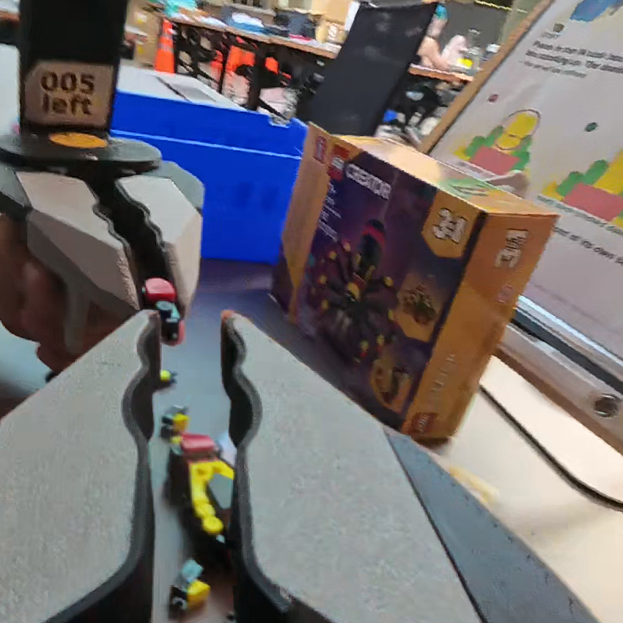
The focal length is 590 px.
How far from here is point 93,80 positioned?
269 mm

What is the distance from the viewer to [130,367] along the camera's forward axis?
4.17 inches

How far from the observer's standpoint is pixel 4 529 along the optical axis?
0.068 m

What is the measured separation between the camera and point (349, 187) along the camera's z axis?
407 millimetres

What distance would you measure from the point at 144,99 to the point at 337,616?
666mm

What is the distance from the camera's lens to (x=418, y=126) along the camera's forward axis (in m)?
5.476

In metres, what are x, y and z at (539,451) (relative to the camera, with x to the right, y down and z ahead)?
(0.137, 0.089, 0.400)

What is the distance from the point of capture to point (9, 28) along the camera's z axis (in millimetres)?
3100

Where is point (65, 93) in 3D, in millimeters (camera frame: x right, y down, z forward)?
(-115, -101, 267)

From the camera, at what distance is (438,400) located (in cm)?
35.9

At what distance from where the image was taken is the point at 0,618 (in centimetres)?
5.8

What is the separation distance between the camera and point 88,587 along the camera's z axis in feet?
0.205

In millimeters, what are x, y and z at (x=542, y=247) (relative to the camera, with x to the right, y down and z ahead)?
(111, -30, 334)
